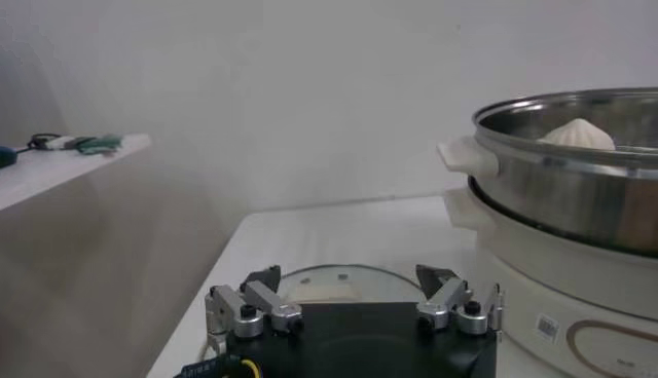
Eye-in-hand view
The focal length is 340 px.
The camera sees the spot at (212, 212) at a depth of 74.3 centimetres.
The image puts the spot at (480, 126) at a depth of 32.8 centimetres.
The camera is separated from the spot at (283, 251) by 57.4 centimetres.
For the spot at (637, 272) versus the spot at (205, 143), the deeper object is the spot at (205, 143).
Relative to the camera, the spot at (110, 290) sits at a depth of 83.1 centimetres.
Taking depth into account, the spot at (205, 143) and the spot at (313, 150) are 22.0 centimetres apart.
The camera depth at the spot at (313, 150) is 68.7 centimetres.
